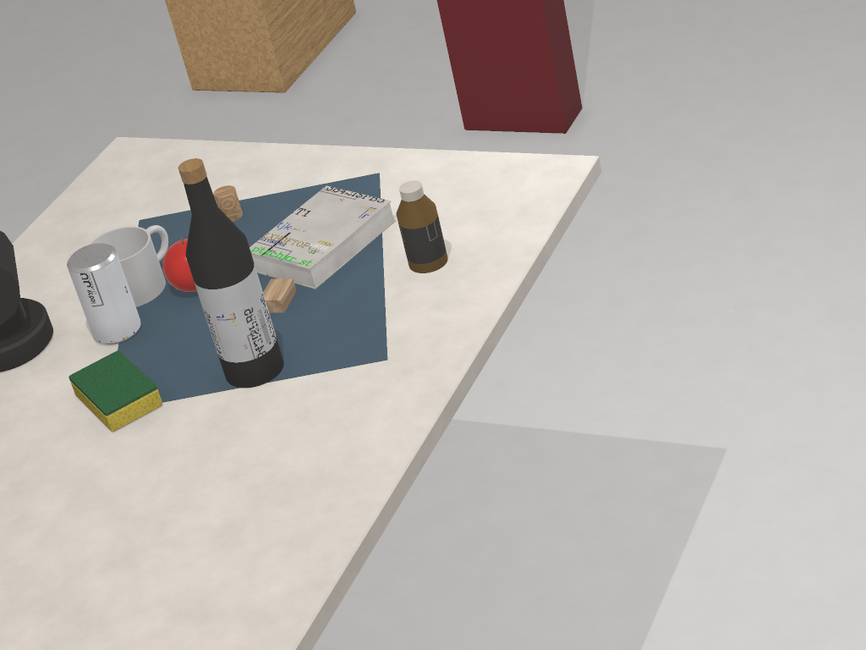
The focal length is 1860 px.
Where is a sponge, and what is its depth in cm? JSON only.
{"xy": [115, 390], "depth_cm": 231.3}
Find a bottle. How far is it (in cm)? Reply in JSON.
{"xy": [228, 287], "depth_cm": 223.3}
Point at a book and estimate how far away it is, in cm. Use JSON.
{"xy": [321, 236], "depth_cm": 251.6}
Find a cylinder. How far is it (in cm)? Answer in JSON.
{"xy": [228, 202], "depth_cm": 264.5}
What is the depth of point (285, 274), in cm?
250.0
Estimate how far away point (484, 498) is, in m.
3.397
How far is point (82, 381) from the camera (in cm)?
234.5
